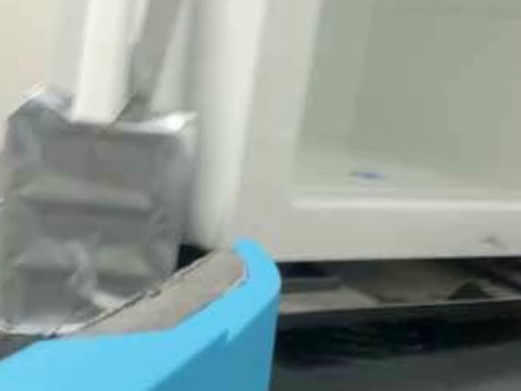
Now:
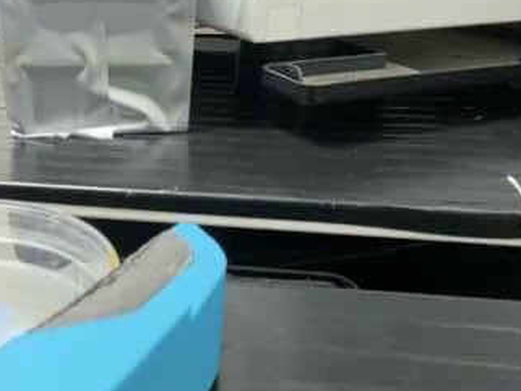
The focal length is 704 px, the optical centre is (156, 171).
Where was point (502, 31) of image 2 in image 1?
[440, 259]
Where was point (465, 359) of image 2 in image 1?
out of view
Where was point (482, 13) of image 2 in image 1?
[423, 249]
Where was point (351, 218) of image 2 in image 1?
out of view
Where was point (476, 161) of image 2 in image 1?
out of view
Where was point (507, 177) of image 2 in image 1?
out of view
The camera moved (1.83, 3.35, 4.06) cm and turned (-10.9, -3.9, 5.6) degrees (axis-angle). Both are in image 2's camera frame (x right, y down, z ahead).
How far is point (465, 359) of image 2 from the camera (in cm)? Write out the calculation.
Match in image 1: out of view, so can't triangulate
Depth ≈ 16.7 cm
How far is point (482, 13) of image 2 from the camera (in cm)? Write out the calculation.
Match in image 1: (423, 249)
Lens distortion: small
Corrected for the turn = (423, 249) rotated by (10.9, 3.9, -5.6) degrees = (480, 85)
Parallax in y = 85 − 13 = 72 px
Pixels from centre = 85 − 171 = -86 px
Depth = (focal length × move down − pixels from centre × move ahead) / parallax = (704 × 3.35 − (-86) × 4.06) / 72 = (2358.4 − (-349.16)) / 72 = 2707.56 / 72 = 37.6 cm
